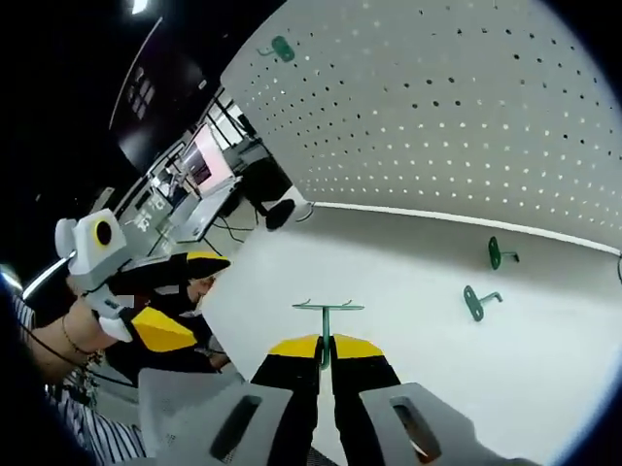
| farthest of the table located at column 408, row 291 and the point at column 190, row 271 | table located at column 408, row 291 |
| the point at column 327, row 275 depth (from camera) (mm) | 330 |
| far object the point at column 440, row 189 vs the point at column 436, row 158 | point at column 440, row 189 |
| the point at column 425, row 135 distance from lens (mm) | 199 |
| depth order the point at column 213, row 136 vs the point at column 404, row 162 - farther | point at column 213, row 136 |
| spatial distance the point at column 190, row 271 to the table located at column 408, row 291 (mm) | 258 |
